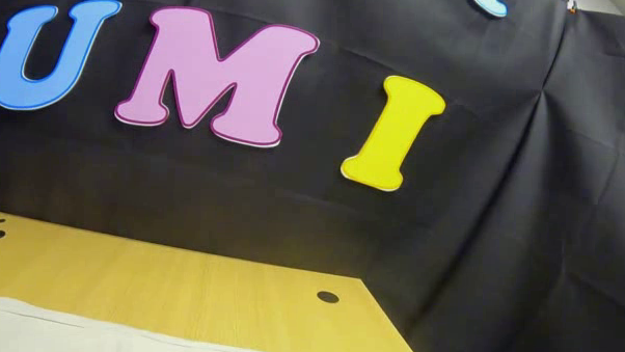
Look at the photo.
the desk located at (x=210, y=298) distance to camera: 0.605 m
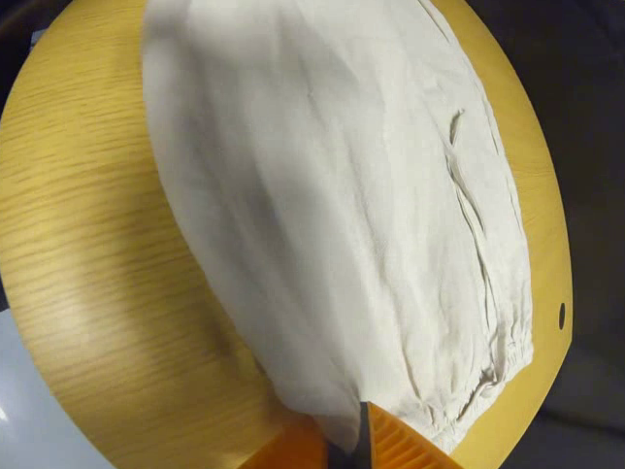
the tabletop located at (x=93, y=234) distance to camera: 0.094 m
